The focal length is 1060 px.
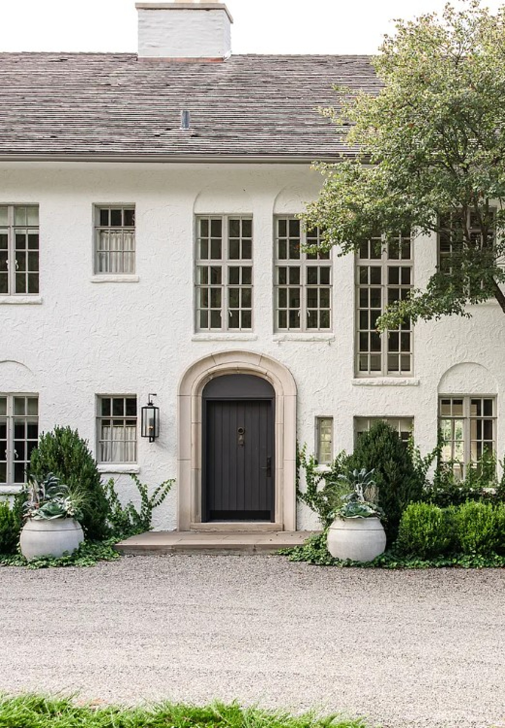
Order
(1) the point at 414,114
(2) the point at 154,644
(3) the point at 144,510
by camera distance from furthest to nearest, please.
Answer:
(3) the point at 144,510 > (1) the point at 414,114 > (2) the point at 154,644

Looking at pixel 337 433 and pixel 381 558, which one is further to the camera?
pixel 337 433

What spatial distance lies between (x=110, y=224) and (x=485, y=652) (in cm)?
1154

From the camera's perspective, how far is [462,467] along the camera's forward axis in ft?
60.2

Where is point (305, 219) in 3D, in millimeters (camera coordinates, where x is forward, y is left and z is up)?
(16141, -811, 2200)

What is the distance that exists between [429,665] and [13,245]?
40.1 ft

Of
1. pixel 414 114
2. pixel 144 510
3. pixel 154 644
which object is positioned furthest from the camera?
pixel 144 510

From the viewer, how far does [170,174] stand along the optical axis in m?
18.6

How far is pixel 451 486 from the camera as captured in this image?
17672 millimetres

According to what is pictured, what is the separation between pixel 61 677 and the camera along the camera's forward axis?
8.42 meters

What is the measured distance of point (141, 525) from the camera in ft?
60.0

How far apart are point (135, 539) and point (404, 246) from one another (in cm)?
663

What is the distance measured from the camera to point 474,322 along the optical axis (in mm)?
18344

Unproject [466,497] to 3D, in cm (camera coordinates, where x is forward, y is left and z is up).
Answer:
(1747, -352, -220)

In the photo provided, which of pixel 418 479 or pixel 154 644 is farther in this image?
pixel 418 479

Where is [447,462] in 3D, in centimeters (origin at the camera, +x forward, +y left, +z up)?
(1827, -334, -169)

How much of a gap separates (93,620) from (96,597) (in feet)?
4.73

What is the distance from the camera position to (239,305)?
18703mm

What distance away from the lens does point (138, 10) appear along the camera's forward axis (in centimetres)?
2236

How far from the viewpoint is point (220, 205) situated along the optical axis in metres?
18.7

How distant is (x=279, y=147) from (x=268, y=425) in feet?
15.8

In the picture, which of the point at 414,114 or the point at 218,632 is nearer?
the point at 218,632

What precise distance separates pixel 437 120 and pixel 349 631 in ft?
24.5
